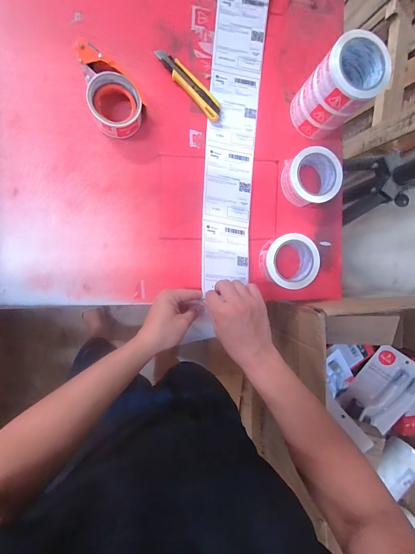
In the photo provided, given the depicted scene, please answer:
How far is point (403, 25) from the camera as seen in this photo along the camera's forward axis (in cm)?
91.9

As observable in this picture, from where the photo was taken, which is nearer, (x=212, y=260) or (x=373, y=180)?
(x=212, y=260)

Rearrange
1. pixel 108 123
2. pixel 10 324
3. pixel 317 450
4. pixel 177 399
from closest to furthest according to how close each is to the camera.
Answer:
1. pixel 317 450
2. pixel 108 123
3. pixel 177 399
4. pixel 10 324

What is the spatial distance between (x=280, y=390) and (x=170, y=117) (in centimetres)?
52.3

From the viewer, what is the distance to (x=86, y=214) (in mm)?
515

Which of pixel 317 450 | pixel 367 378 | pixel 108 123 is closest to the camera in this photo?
pixel 317 450

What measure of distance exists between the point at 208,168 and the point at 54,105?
298 mm

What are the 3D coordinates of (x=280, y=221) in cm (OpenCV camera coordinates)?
(15.4, -11.7, 58.5)

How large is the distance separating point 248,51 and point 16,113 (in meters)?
0.46

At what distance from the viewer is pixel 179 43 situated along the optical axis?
53.5 centimetres

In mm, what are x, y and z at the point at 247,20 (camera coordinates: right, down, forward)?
(80, -511, 557)

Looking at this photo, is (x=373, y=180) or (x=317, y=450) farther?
(x=373, y=180)

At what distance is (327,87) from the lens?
46.3cm

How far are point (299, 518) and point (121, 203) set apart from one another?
0.53 m

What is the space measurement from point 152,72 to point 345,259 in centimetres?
105.2

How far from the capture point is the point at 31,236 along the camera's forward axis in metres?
0.50

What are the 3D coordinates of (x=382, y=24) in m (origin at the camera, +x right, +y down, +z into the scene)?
(0.598, -0.865, 0.957)

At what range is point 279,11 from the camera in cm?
56.4

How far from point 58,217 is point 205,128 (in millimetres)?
328

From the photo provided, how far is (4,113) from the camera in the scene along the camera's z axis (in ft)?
1.60

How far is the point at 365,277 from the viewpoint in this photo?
3.742 ft

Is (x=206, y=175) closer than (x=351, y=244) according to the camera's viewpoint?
Yes

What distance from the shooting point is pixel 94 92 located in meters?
0.47
